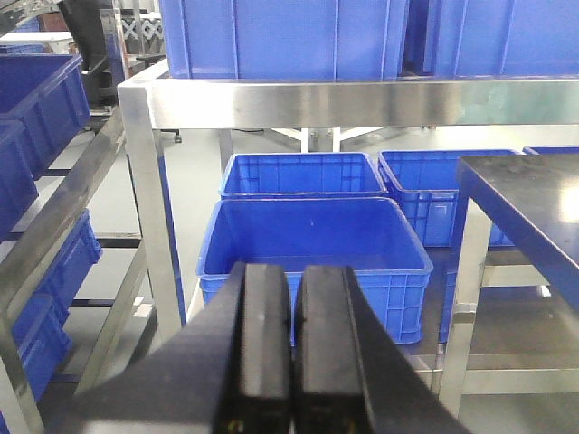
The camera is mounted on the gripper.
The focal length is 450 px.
> Does the surface at (372, 272) lie beyond 130 cm of the camera?
no
> Please tell me whether the surface at (254, 351) or the surface at (254, 259) is farther from the camera.
the surface at (254, 259)
> How far is the surface at (179, 124) from where the picture was taken?
60.3 cm
> please estimate depth for the surface at (431, 154)
130.0 cm
> How far away from the viewer does the surface at (445, 161) sit?
130.7 cm
> Is the surface at (174, 287) in excess of 40 cm from the lens?
yes
